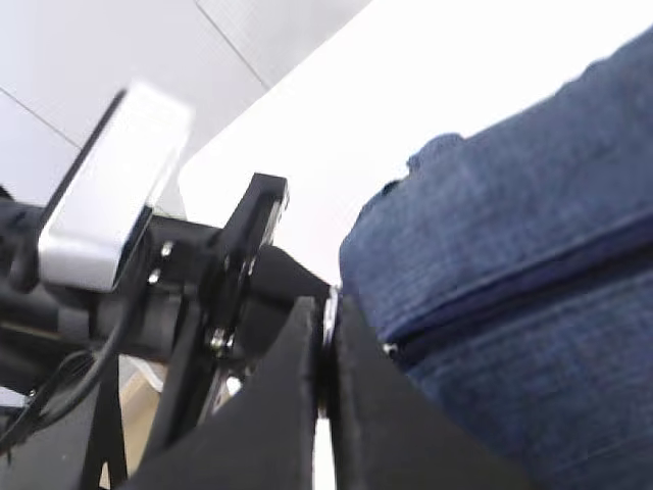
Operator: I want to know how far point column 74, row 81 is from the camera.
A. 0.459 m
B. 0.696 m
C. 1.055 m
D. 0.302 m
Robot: C. 1.055 m
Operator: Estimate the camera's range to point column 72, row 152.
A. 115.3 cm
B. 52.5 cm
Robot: A. 115.3 cm
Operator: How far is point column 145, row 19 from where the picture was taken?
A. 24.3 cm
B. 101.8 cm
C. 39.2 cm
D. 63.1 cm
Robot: B. 101.8 cm
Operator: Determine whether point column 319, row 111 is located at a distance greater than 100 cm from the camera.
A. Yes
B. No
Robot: B. No
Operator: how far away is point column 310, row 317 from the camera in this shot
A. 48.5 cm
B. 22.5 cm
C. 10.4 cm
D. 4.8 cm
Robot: C. 10.4 cm
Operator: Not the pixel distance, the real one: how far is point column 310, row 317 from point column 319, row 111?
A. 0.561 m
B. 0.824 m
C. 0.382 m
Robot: A. 0.561 m
